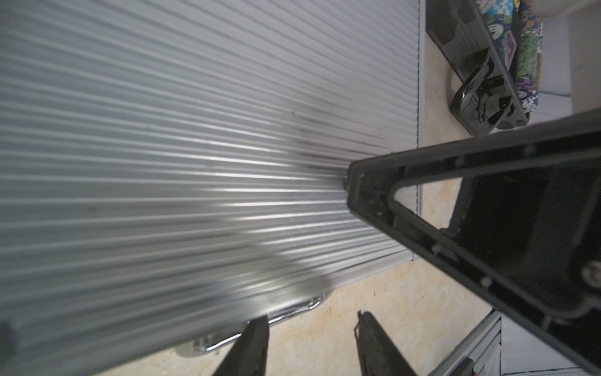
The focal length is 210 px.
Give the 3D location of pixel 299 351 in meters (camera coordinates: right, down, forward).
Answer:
(-0.003, 0.117, 0.164)

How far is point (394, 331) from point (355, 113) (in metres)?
0.244

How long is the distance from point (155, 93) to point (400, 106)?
0.450ft

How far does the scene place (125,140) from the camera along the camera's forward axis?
0.063 m

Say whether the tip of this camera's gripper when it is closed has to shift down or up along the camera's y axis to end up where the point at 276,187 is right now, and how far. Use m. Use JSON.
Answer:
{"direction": "up", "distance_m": 0.052}

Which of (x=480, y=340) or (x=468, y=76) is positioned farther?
(x=480, y=340)

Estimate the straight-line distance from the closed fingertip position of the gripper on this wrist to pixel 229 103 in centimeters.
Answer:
8.8

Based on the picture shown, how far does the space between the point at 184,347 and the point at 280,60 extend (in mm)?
148

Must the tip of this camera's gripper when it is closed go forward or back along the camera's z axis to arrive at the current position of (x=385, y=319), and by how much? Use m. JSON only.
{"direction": "forward", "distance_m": 0.138}

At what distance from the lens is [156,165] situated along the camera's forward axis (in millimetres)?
67

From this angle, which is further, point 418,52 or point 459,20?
point 459,20

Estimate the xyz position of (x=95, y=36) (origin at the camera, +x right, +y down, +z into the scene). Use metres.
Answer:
(-0.059, -0.042, 0.060)

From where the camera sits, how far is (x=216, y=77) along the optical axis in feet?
0.250

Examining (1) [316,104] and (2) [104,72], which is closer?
(2) [104,72]

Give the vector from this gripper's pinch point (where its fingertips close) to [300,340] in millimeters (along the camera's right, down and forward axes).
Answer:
(-2, 59, 69)

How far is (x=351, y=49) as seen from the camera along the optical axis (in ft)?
0.375

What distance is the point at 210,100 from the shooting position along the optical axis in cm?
7.5

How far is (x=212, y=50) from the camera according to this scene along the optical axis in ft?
0.247

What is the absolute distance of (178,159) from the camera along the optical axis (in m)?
0.070

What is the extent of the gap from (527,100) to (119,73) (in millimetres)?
562

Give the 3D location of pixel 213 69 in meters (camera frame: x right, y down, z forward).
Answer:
(-0.032, -0.041, 0.076)

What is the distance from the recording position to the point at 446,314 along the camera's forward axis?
0.326 metres

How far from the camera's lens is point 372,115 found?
12.4cm

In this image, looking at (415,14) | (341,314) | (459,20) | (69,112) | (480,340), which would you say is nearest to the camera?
(69,112)

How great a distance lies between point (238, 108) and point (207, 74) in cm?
1.4

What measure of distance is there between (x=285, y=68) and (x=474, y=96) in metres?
0.368

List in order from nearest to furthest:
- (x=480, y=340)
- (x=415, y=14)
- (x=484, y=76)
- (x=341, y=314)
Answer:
1. (x=415, y=14)
2. (x=341, y=314)
3. (x=484, y=76)
4. (x=480, y=340)
